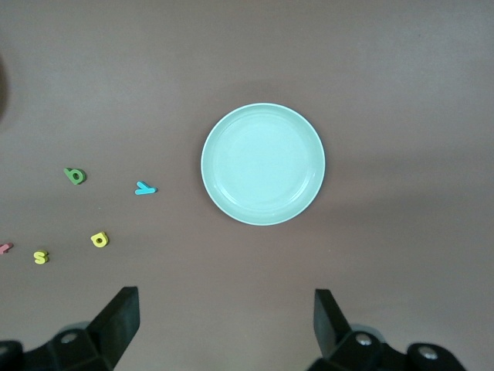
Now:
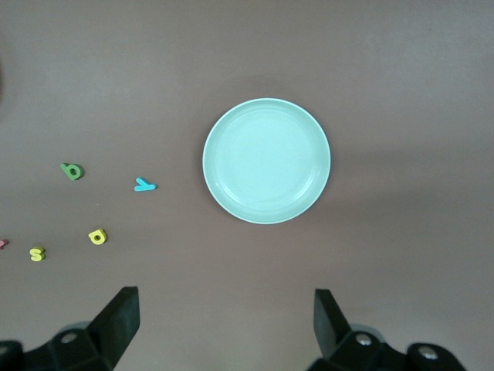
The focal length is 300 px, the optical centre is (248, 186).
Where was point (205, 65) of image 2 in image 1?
[203, 72]
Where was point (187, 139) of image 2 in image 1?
[186, 143]
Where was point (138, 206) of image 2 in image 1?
[139, 209]
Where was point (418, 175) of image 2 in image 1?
[412, 177]
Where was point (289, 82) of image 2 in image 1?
[283, 87]
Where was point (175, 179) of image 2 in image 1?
[175, 183]
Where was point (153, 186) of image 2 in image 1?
[153, 189]
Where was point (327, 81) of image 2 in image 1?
[321, 86]
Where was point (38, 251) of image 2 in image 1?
[42, 254]
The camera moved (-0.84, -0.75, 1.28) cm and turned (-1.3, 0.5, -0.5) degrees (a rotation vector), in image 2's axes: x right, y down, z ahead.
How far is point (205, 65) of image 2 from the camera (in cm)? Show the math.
Same point in image 1: (203, 72)
Lens distortion: small
Without the rotation = (203, 72) rotated by (1.3, -0.5, 0.5) degrees = (201, 64)
Parallax in x = 201 - 205 = -4 px, too small to triangulate
Estimated depth ≈ 45.2 cm
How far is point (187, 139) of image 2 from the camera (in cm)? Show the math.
Same point in image 1: (186, 143)
Lens distortion: small
Without the rotation = (186, 143) rotated by (1.3, -0.5, 0.5) degrees = (183, 135)
Parallax in x = 183 - 187 = -4 px, too small to triangulate
Estimated depth ≈ 48.1 cm
